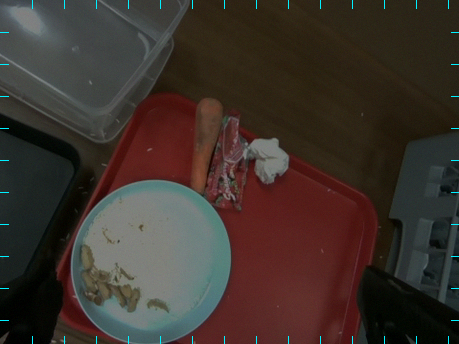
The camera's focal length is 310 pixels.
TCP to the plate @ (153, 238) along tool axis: 231 mm.
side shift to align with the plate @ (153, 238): Left: 68 mm.
